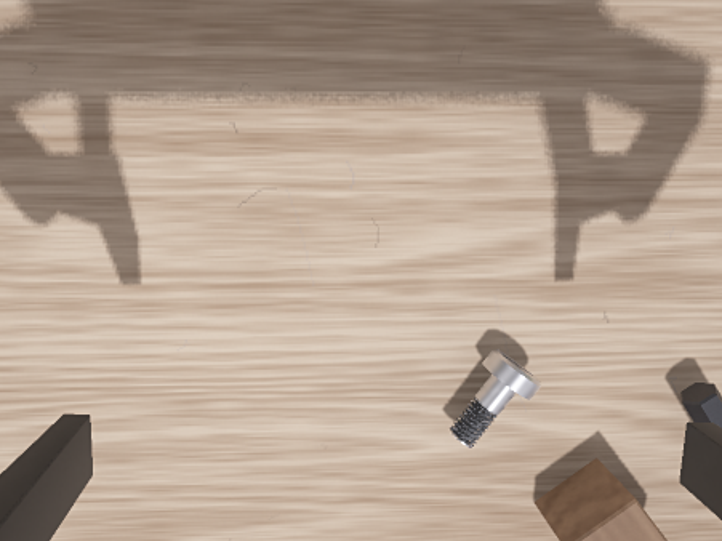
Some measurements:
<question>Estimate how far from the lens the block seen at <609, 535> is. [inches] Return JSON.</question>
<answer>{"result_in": 6.7}</answer>
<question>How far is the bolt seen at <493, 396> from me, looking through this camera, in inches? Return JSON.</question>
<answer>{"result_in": 6.6}</answer>
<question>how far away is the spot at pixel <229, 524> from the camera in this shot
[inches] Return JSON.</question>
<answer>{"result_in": 7.1}</answer>
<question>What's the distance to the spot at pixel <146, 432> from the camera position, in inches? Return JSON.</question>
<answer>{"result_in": 6.7}</answer>
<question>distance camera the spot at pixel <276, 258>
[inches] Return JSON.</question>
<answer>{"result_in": 6.5}</answer>
